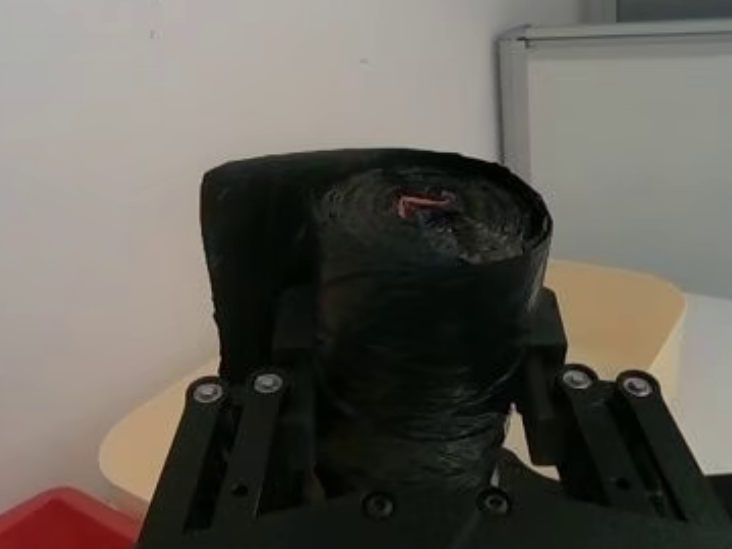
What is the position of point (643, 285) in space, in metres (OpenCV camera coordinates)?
(0.205, 0.008, 0.586)

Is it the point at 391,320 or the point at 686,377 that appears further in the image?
the point at 686,377

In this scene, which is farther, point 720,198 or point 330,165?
point 720,198

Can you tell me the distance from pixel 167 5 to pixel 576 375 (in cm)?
39.7

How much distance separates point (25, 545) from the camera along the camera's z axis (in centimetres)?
40.1

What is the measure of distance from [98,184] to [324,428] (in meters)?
0.34

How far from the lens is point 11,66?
0.41 m

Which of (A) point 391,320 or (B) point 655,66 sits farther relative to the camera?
(B) point 655,66

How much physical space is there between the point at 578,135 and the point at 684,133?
0.10 m

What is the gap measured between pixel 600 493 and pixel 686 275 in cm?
70.9

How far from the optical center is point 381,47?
645 millimetres

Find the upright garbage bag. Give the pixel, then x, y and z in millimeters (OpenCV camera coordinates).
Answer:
(409,271), at (8, -1, 142)

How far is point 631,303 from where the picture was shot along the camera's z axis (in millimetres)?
596

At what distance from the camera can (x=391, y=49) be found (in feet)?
2.15

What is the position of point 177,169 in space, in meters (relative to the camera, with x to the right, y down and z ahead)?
(-0.118, -0.066, 0.504)

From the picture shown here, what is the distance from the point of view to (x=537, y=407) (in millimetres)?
152

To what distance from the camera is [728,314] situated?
0.73 meters

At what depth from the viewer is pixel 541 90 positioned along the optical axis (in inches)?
31.21
